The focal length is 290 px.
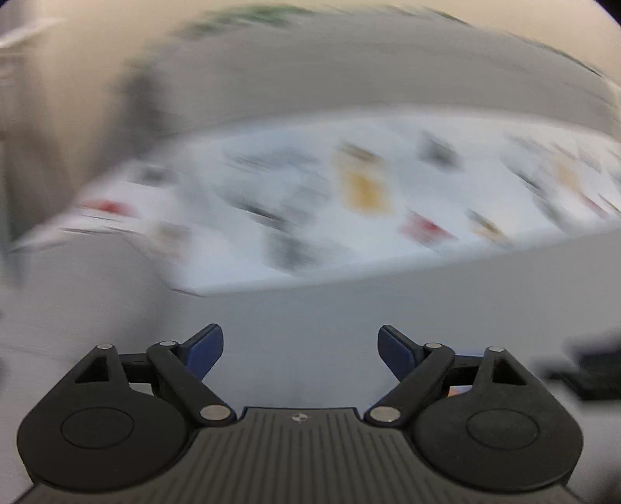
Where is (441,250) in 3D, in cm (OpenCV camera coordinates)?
(23.2, -1.4, 44.2)

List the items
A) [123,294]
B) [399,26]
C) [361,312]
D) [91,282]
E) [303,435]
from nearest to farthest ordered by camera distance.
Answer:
1. [303,435]
2. [91,282]
3. [123,294]
4. [361,312]
5. [399,26]

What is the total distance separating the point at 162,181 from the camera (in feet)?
1.49

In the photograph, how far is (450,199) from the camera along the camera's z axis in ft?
1.60

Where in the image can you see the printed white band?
[349, 194]

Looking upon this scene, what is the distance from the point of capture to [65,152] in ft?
2.01

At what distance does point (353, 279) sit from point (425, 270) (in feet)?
0.37

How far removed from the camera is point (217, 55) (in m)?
0.42

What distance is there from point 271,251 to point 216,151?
0.669ft

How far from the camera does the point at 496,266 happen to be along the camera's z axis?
39.4 centimetres

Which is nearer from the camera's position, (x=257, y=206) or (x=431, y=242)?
(x=431, y=242)

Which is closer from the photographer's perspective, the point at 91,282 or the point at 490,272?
the point at 91,282

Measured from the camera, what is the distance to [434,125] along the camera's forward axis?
1.541ft

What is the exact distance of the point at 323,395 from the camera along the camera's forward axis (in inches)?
10.96

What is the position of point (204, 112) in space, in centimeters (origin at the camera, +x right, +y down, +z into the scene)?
(-17.3, -26.0, 44.1)

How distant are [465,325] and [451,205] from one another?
260mm

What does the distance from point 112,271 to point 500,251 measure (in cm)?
58.3

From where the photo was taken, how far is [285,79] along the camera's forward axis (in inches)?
17.37
